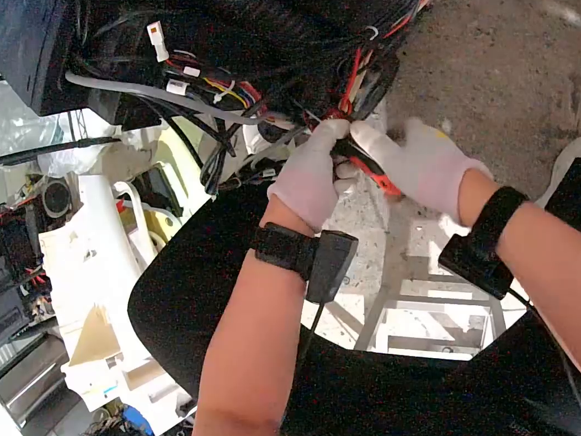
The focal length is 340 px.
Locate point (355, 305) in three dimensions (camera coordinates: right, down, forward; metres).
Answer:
(0.159, 0.215, 0.815)

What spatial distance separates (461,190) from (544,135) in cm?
49.1

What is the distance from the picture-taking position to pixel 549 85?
19.57 inches

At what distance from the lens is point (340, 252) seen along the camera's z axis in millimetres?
317

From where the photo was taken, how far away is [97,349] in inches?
38.74

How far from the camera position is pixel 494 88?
0.557 meters

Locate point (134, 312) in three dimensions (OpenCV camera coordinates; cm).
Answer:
(-18.9, 10.2, 36.3)

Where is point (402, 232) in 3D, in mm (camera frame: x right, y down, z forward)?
(242, 29, 716)

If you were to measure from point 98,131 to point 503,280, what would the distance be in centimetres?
109.0

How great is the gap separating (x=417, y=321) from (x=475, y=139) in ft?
1.478

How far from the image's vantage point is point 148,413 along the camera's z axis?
557 millimetres

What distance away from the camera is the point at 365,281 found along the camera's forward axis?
791mm

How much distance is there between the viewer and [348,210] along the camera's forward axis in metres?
0.758

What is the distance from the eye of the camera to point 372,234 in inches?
29.29

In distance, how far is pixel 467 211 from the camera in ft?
0.759
